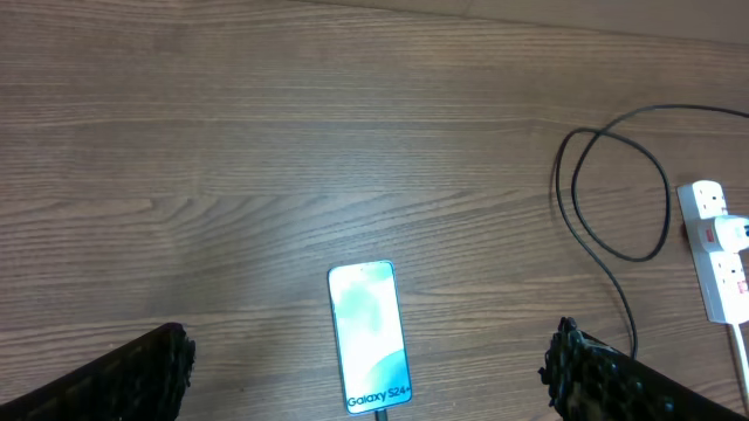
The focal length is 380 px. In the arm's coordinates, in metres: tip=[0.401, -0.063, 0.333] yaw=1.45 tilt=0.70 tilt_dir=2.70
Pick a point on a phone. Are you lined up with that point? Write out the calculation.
Phone: pixel (372, 360)
Where the gripper would land if lowered vertically: (294, 302)
Offset right in the picture ≈ 0.086 m
Offset up in the picture ≈ -0.061 m
Picture right, in the arm's axes = (cos(yaw), sin(yaw)) = (cos(1.45), sin(1.45)) = (0.121, 0.993)
Picture up, in the arm's axes = (-sin(yaw), cos(yaw)) = (-0.993, 0.121)
Move = offset right * picture right + offset up * picture up = 0.086 * (0.121, 0.993) + (-0.061) * (-0.993, 0.121) = (0.071, 0.078) m
New position = tip + move = (0.401, -0.063) + (0.071, 0.078) = (0.472, 0.015) m
Length of the move = sqrt(0.071^2 + 0.078^2) = 0.105 m
Lined up (within 0.02 m)? 0.105 >= 0.02, so no
